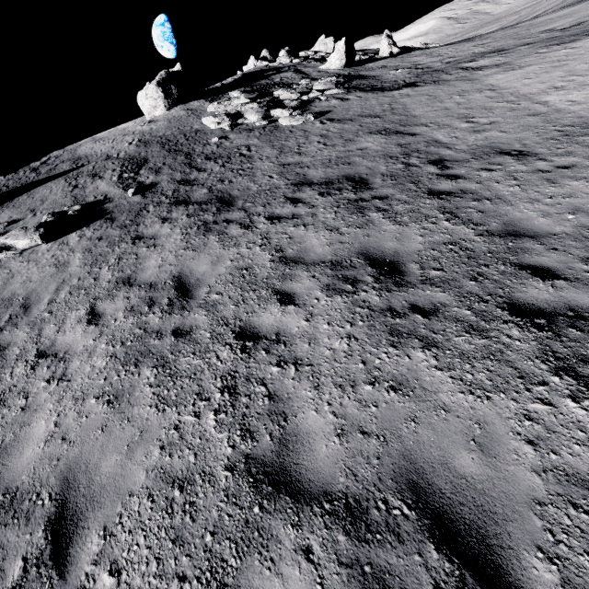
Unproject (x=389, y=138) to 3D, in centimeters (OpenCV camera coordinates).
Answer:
(354, -580, 1095)

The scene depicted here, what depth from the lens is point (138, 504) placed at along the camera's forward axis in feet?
10.8

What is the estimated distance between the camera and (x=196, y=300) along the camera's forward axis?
19.6ft

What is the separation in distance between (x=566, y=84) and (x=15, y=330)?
59.4ft

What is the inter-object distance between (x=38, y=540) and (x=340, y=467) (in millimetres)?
3444

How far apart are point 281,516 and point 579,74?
16313 millimetres

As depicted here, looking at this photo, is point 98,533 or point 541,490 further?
point 98,533

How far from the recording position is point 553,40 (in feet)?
48.4

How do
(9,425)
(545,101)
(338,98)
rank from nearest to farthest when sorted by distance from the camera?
(9,425) → (545,101) → (338,98)

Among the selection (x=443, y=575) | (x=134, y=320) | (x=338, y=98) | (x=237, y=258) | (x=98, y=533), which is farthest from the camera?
(x=338, y=98)

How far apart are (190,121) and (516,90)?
648 inches

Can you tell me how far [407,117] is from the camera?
12492 millimetres

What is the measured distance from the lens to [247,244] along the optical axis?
725 cm

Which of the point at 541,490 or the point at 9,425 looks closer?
the point at 541,490

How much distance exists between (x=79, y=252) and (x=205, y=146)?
8.65 m

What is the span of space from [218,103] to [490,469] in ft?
73.9

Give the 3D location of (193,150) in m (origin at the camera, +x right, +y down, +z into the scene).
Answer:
(-4.93, -7.05, 14.41)

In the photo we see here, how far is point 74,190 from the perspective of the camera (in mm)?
12734

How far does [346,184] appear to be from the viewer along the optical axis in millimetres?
8672

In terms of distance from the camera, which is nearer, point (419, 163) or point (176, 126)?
point (419, 163)

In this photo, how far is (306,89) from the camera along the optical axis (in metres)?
19.8

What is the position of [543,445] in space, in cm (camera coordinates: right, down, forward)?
(246, 150, 291)

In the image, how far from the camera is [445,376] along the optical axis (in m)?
3.66
